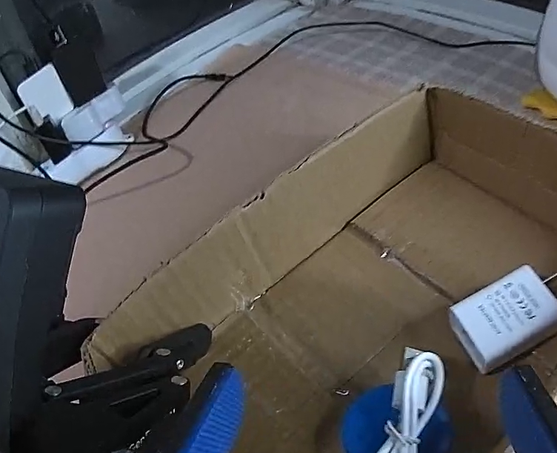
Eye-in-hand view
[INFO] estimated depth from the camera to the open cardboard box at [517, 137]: 0.237 metres
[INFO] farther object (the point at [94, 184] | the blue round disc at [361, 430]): the point at [94, 184]
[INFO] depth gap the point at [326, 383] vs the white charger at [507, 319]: 0.033 metres
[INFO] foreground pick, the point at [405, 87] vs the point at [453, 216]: the point at [453, 216]
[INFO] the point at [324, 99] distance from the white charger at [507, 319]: 0.276 metres
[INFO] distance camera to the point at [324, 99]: 0.406 metres
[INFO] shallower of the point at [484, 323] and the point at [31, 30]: the point at [484, 323]
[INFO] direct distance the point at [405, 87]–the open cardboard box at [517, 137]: 0.174 metres
